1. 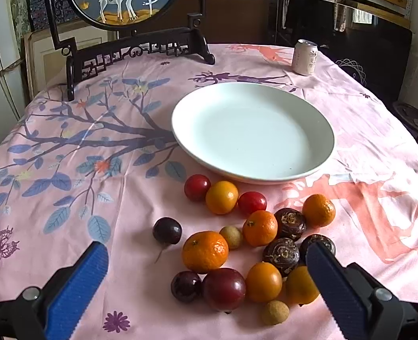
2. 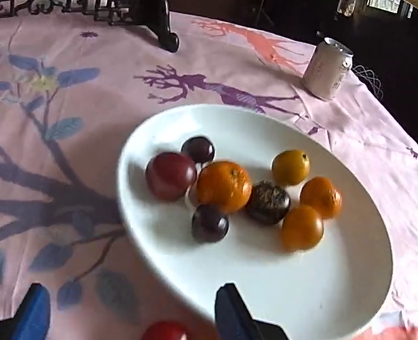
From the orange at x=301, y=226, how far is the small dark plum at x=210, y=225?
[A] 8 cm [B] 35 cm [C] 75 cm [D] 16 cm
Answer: [A]
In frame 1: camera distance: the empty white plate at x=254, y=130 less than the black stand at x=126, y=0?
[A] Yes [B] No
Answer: [A]
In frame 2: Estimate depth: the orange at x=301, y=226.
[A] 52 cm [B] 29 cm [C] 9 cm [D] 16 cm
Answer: [B]
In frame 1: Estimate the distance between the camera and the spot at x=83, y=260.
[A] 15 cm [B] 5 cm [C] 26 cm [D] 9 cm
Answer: [D]
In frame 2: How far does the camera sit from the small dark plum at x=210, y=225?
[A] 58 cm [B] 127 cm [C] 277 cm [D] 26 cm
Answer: [D]
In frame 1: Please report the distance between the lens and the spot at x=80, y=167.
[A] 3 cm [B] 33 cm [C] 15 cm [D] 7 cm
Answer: [B]
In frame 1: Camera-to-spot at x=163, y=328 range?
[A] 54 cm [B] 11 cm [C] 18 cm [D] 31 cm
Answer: [C]
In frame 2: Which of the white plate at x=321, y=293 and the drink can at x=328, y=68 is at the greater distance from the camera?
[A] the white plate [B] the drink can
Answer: [B]
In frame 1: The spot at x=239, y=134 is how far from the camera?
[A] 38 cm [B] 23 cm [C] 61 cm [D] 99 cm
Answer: [A]
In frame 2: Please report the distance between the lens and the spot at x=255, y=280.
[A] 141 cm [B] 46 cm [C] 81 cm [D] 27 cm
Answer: [D]
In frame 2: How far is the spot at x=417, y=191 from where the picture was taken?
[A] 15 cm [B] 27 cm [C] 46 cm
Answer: [C]
